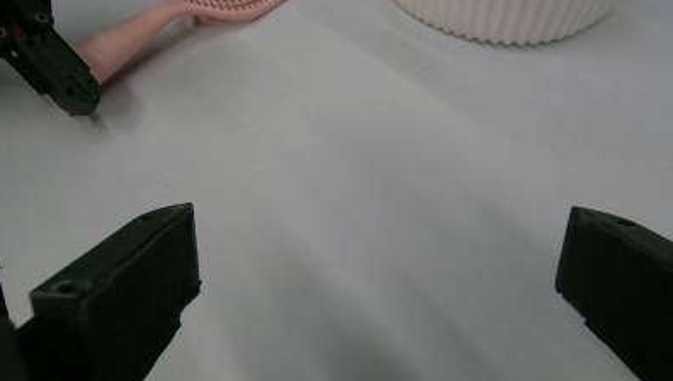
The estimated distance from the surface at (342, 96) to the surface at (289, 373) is 6 inches.
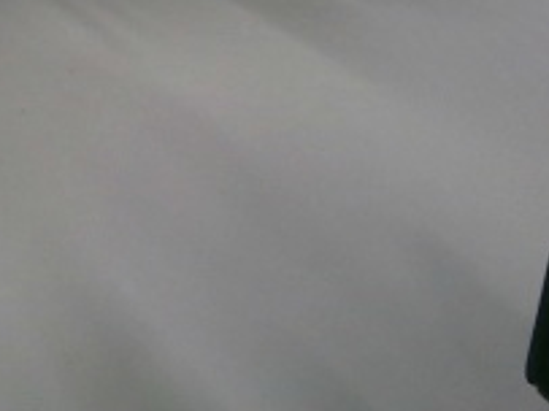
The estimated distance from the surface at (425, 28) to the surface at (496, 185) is 3 inches.
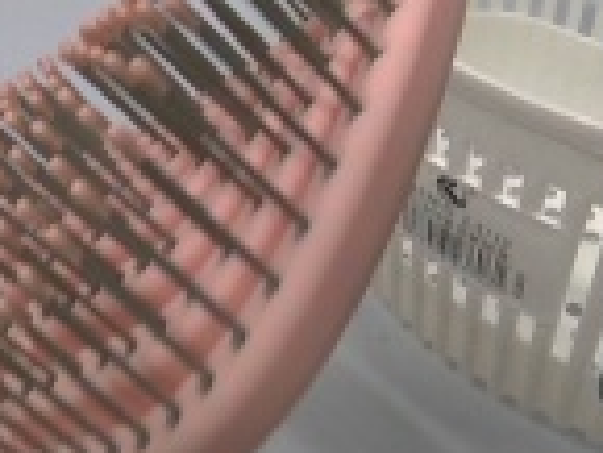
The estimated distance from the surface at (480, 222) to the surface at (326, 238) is 5 inches.
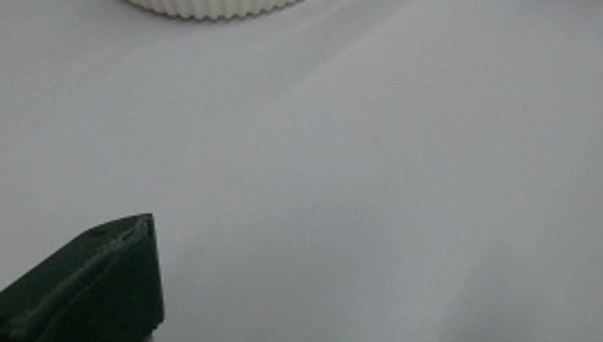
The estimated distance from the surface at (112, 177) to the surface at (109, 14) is 5 inches.
